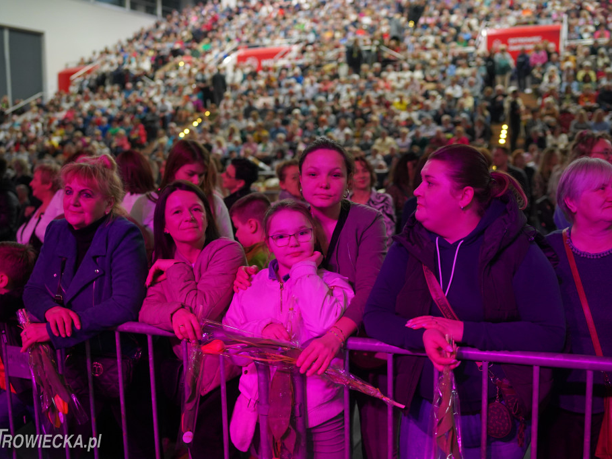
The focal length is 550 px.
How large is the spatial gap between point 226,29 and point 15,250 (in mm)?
27807

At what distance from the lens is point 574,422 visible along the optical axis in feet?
6.28

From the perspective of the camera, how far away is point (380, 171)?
865 centimetres

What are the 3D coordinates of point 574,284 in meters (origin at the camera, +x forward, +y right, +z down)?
(1.94, 0.95, 0.19)

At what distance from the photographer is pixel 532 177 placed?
7.29 metres

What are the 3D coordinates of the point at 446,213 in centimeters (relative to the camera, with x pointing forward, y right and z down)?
(172, 44, -5)

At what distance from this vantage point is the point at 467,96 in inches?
614

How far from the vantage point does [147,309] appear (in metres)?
2.15

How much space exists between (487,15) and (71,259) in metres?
22.0

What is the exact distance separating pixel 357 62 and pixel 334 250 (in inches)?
751

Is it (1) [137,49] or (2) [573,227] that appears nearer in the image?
(2) [573,227]

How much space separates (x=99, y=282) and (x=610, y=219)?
6.62ft

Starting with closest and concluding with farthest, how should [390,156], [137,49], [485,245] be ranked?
1. [485,245]
2. [390,156]
3. [137,49]

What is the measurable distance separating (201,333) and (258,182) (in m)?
9.21

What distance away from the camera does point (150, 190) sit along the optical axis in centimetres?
351

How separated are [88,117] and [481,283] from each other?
21.0m

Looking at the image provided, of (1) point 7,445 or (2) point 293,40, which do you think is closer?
(1) point 7,445

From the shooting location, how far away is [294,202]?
2.12 meters

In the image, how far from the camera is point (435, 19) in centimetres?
2174

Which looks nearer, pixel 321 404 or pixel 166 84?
pixel 321 404

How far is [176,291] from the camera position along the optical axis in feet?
7.33

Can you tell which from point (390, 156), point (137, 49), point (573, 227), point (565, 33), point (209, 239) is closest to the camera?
point (573, 227)

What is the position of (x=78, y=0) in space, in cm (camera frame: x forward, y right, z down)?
(3109, -1286, -1296)
